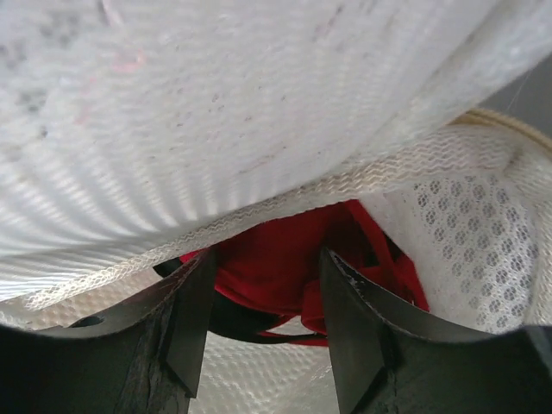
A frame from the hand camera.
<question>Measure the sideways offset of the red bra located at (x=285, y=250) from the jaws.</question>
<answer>right: 0.008 m</answer>
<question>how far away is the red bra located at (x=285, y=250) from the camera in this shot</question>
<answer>0.154 m</answer>
